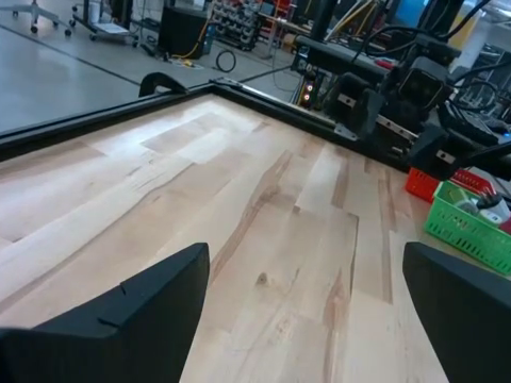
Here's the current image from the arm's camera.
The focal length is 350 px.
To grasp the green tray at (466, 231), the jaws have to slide right.
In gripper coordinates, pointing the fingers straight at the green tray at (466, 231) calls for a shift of 25.1 cm right and 15.5 cm down.
